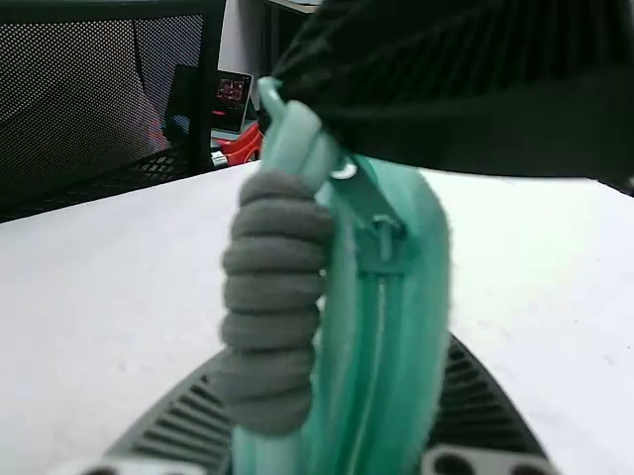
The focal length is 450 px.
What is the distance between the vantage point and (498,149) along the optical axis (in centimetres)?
6.1

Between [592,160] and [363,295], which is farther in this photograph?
[363,295]

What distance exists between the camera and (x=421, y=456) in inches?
2.95

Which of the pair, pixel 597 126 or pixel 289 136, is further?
pixel 289 136

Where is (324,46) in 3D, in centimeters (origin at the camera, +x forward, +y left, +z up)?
(8.0, -0.3, 3.3)

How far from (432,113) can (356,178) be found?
27 mm

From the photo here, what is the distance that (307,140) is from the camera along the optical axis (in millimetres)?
80

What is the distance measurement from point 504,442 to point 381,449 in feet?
0.067

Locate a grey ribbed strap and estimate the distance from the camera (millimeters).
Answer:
(273,297), 68 millimeters

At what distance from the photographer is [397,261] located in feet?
0.266

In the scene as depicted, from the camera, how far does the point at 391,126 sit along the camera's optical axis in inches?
2.77

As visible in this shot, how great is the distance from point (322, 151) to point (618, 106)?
0.045 meters

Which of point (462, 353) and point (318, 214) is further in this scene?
point (462, 353)

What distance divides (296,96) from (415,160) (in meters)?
0.027

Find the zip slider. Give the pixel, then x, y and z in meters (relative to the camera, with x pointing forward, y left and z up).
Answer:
[381,243], at (0.082, -0.014, -0.002)

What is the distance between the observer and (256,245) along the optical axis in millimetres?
69

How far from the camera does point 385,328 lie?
0.267ft

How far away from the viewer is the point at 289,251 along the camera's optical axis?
6.9 centimetres

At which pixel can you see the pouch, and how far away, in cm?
(385, 347), 8.1 cm

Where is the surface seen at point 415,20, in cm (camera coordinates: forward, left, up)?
(7.0, -1.7, 3.3)
